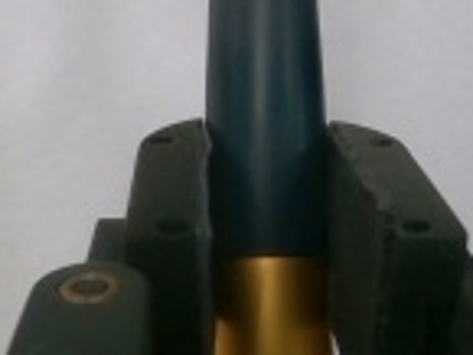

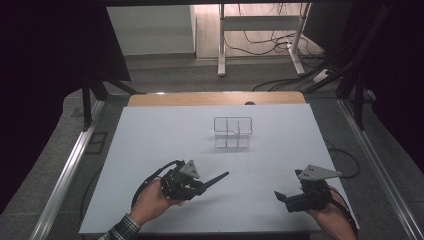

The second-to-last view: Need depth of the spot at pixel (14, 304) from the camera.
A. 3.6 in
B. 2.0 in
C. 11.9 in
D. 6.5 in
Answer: D
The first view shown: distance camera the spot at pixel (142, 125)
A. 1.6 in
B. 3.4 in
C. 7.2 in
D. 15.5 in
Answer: C
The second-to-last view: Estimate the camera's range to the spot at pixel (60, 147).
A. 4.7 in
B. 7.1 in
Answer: B
